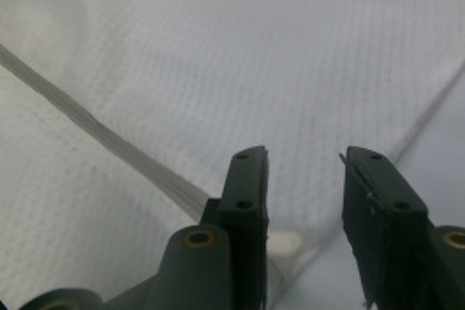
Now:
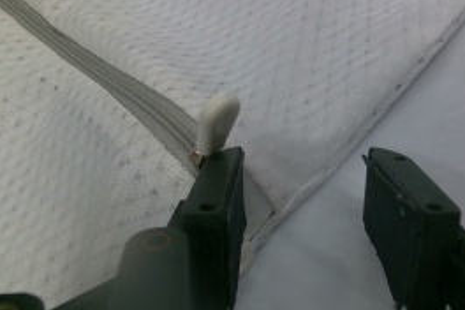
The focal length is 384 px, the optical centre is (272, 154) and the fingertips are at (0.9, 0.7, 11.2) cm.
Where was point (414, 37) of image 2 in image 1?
[386, 139]
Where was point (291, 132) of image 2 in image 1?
[294, 217]
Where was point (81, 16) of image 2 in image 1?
[124, 116]
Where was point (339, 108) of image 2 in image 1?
[329, 196]
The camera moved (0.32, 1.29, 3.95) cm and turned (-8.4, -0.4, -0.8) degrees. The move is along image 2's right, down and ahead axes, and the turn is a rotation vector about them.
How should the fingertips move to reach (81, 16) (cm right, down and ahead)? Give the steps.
Same point in image 1: (124, 116)
Lens distortion: small
Without the rotation = (124, 116) rotated by (8.4, 0.4, 0.8) degrees = (124, 56)
Disparity in x = 124 - 81 = 43 px
Pixels from centre = 124 - 272 = -148 px
Depth = (focal length * move right - pixels from centre * move ahead) / disparity = (384 * 0.32 - (-148) * 3.95) / 43 = (122.88 - (-584.6)) / 43 = 707.48 / 43 = 16.5 cm
Right of the camera = (x - centre x) * depth / focal length = (81 - 272) * 16.5 / 384 = -8.2 cm
Down from the camera = (y - centre y) * depth / focal length = (16 - 154) * 16.5 / 384 = -5.9 cm
From the fingertips = (right, down, depth) - fingertips = (-8.2, -5.9, 16.5) - (0.9, 0.7, 11.2) = (-9.1, -6.6, 5.3) cm
Would closing now pinch that exact spot? no
